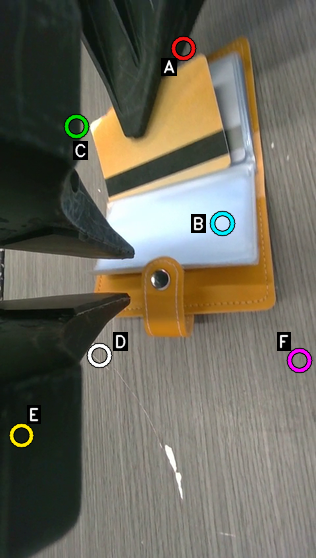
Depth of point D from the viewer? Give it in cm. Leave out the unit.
19.0
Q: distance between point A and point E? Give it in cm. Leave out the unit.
18.5
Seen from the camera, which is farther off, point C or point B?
point B
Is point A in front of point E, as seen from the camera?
No
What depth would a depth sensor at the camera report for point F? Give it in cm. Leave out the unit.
13.6
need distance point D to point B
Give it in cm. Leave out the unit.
11.5
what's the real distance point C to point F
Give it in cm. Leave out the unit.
14.1
